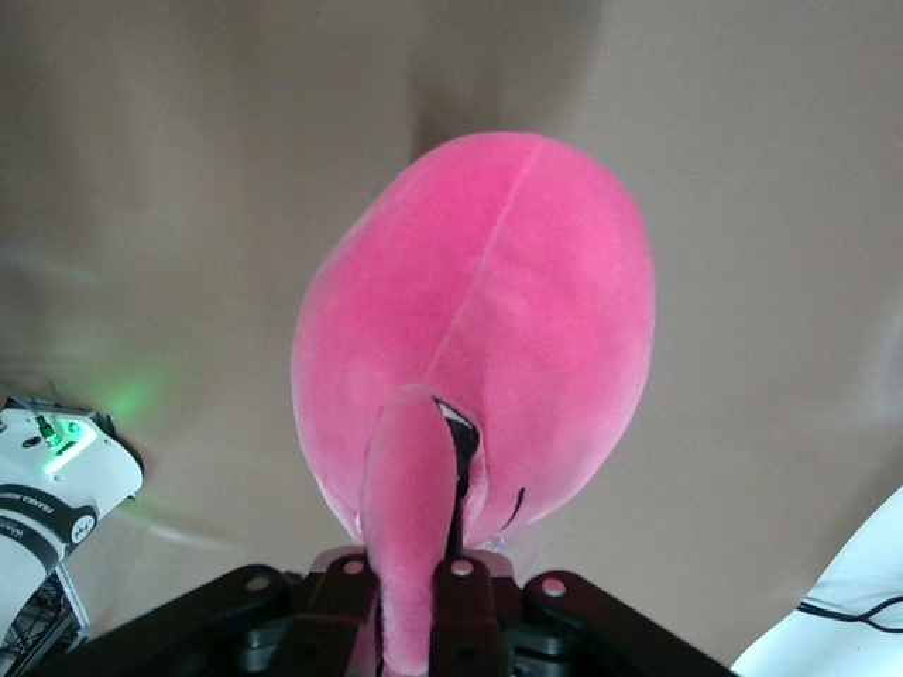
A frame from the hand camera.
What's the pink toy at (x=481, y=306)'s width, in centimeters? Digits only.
16.7
